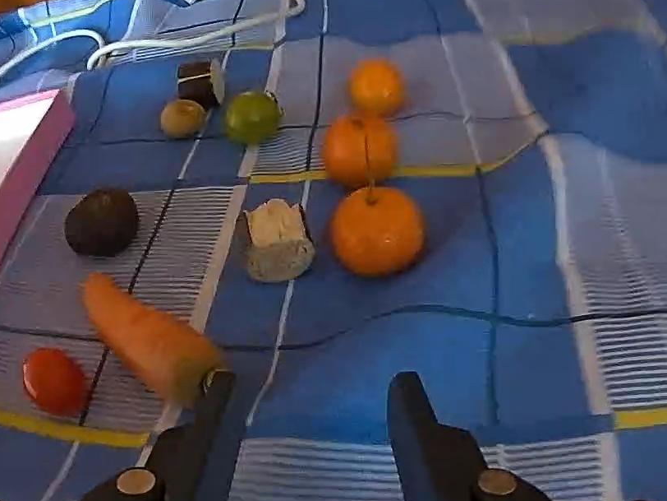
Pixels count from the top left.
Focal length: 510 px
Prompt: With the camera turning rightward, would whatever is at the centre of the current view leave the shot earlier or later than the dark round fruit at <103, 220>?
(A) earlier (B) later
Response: B

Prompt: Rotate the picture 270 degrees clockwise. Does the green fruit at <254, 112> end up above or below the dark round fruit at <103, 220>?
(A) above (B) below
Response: A

